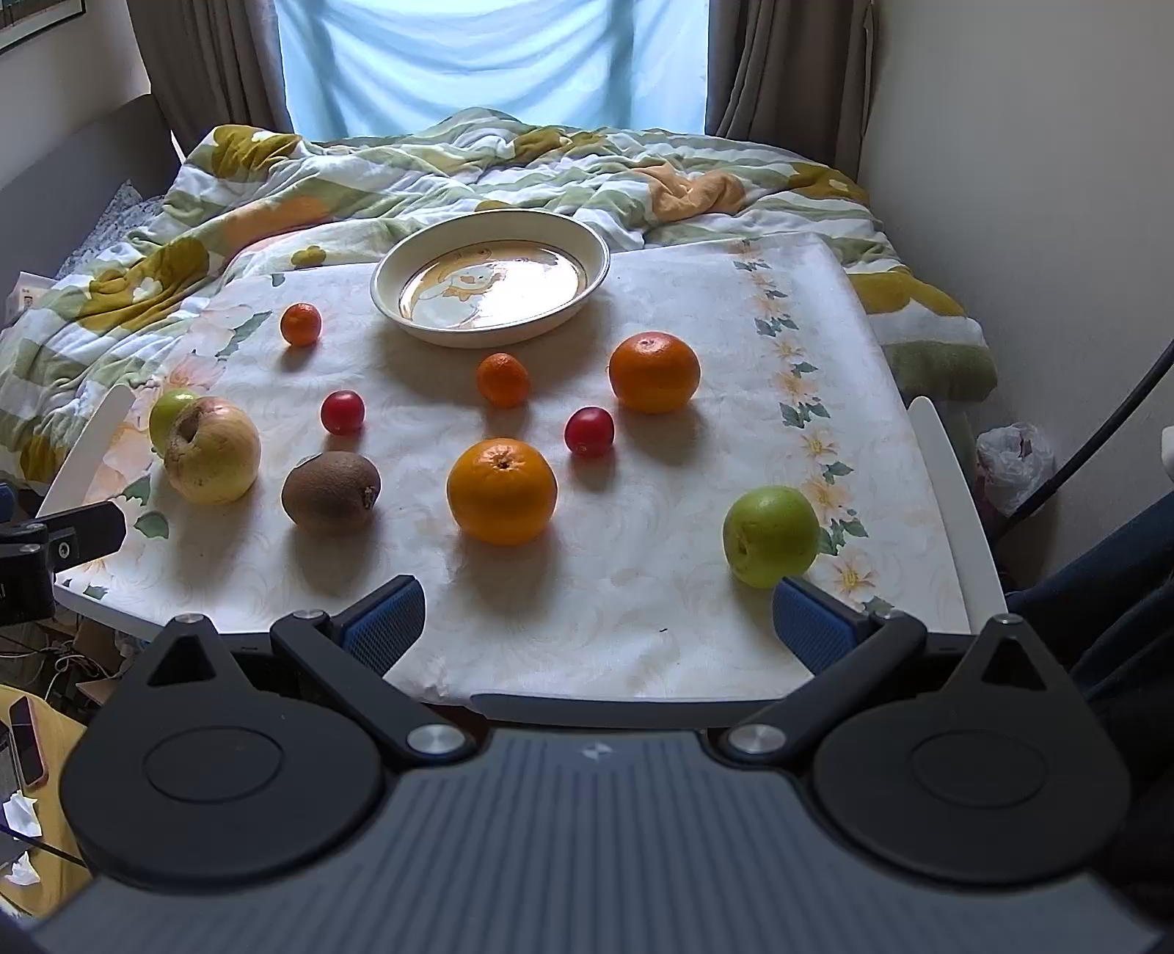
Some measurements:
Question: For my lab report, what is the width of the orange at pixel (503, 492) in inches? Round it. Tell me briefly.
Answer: Width-wise, the orange at pixel (503, 492) comes in at 2 inches.

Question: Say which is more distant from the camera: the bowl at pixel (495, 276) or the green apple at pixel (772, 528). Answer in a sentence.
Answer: When the bowl at pixel (495, 276) and the green apple at pixel (772, 528) are compared by camera distance, the farther is the bowl.

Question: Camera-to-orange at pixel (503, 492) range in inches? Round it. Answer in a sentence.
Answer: Along the camera's viewing axis, the orange at pixel (503, 492) is 11 inches out.

